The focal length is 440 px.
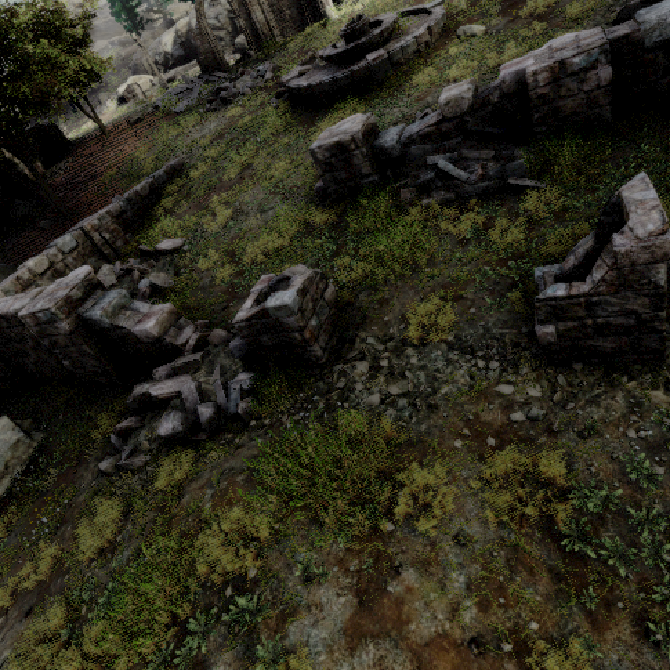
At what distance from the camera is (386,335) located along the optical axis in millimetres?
7494

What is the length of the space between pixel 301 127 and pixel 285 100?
136 inches

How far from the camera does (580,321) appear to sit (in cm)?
537

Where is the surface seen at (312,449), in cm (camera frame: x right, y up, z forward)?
(-28, -144, 557)

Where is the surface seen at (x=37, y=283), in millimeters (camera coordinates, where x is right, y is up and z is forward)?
(-9028, 1556, 13288)

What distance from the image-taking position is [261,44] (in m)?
26.9

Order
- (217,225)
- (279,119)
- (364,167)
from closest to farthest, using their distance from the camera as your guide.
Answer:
(364,167) < (217,225) < (279,119)

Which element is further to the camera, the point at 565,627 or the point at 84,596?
the point at 84,596

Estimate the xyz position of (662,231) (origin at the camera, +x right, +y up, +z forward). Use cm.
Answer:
(323, 102, 440)

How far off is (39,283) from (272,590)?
1259 cm

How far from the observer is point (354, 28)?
1570cm

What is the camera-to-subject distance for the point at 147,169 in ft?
67.0

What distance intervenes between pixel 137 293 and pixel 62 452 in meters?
4.62

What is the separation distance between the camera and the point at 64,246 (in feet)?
46.0

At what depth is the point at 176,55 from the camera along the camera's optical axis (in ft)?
148

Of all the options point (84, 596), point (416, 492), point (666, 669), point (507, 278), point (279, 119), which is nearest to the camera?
point (666, 669)

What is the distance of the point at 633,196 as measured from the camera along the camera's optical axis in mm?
4868

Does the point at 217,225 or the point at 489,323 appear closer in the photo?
the point at 489,323

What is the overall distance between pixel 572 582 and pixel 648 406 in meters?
2.23

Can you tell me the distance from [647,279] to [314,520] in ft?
15.1

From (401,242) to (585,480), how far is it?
504 centimetres

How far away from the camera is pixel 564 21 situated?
38.6 feet
